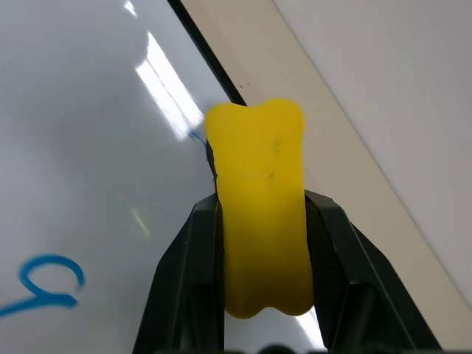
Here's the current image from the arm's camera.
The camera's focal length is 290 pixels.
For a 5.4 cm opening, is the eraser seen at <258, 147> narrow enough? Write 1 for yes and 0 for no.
1
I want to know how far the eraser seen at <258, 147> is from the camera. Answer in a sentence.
The z-distance from the camera to the eraser seen at <258, 147> is 0.092 m.
